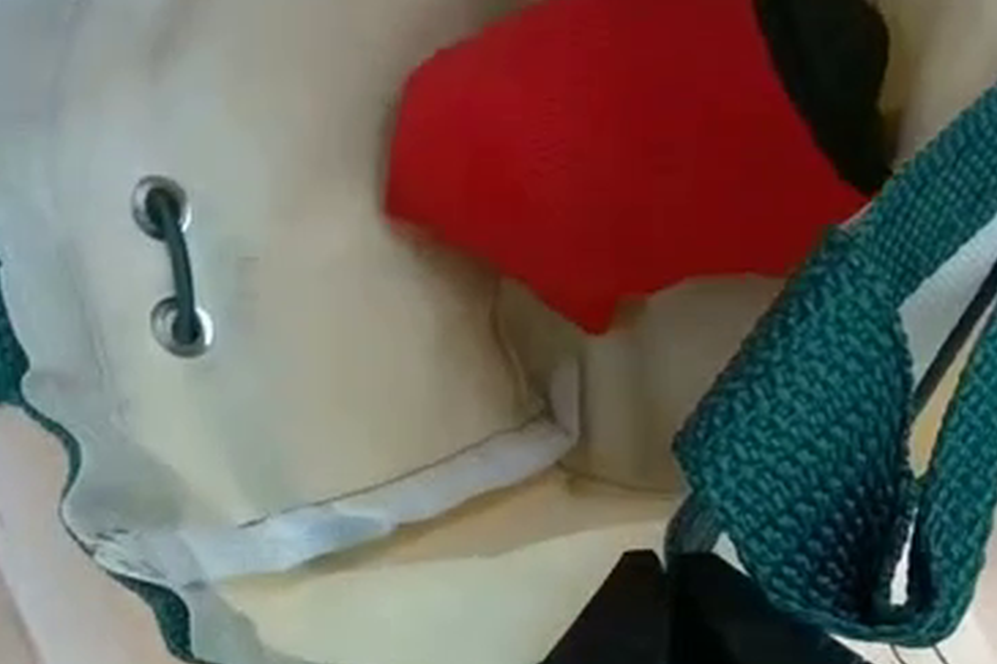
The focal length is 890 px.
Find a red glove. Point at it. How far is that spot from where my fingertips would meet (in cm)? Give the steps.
Where the fingertips would meet: at (691, 602), depth ~ 10.9 cm
Red glove: at (613, 162), depth ~ 17.2 cm
Forward = object depth - fingertip depth = 17.2 - 10.9 = 6.3 cm
Right of the fingertips ~ -0.9 cm
Down from the fingertips ~ -7.4 cm
Distance = sqrt(forward**2 + right**2 + down**2) = sqrt(6.3**2 + (-0.9)**2 + (-7.4)**2) = 9.8 cm
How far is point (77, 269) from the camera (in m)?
0.129
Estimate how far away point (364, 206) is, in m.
0.179
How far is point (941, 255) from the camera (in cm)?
8.9
